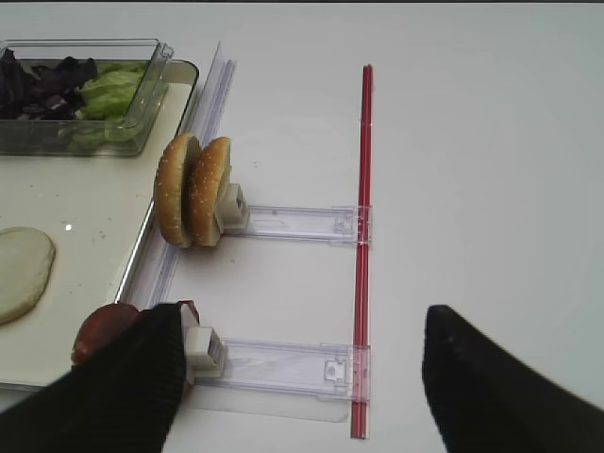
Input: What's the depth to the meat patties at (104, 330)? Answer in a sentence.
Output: It's 0.290 metres away.
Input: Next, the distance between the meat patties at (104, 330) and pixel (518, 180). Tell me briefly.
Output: About 0.365 metres, straight-line.
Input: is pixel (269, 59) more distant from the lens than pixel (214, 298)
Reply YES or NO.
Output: YES
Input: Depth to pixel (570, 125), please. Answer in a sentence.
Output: The camera is 0.466 metres from pixel (570, 125).
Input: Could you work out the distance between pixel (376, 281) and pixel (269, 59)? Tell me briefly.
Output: About 0.319 metres.
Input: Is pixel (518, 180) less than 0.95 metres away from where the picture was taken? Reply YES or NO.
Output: YES
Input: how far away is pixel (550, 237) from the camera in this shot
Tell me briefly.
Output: About 0.390 metres.
